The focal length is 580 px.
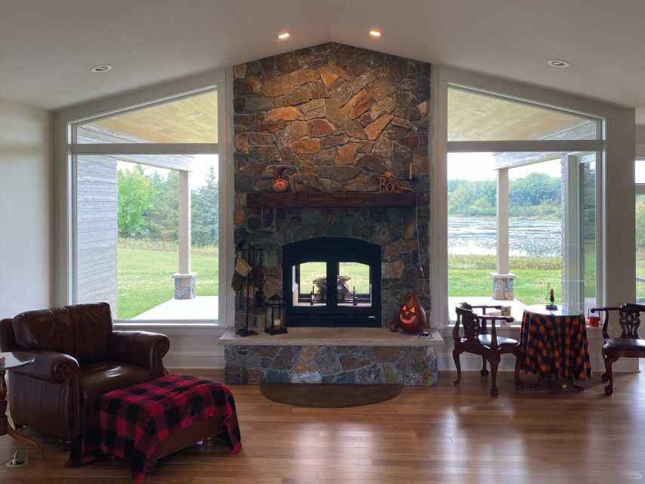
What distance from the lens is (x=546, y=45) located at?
14.9ft

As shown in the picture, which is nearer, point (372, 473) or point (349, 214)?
point (372, 473)

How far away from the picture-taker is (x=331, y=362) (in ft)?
17.9

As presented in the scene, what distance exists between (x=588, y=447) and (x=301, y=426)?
2.05m

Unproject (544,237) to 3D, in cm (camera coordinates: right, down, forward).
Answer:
(235, -5, 606)

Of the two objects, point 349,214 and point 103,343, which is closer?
point 103,343

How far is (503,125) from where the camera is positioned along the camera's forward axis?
5975 millimetres

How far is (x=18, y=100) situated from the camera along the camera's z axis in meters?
5.38

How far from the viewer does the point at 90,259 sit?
6.20 m

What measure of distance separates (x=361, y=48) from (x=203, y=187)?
7.07 ft

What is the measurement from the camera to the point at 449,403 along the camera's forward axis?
491 cm

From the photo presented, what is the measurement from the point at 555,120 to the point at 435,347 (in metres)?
2.67

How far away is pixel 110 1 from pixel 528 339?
14.2ft

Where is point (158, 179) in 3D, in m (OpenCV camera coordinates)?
(-1.73, -0.66, 6.16)

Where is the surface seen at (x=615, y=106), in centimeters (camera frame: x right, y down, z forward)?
(299, -139, 585)

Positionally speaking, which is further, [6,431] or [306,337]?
[306,337]

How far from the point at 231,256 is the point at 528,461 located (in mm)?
3441

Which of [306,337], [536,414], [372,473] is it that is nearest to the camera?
[372,473]

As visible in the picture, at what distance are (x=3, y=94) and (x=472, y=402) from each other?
483 cm

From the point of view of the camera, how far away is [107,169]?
6.21m

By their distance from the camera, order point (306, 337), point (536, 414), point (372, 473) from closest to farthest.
1. point (372, 473)
2. point (536, 414)
3. point (306, 337)

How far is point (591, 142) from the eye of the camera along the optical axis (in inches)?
234

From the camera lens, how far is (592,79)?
17.0 ft
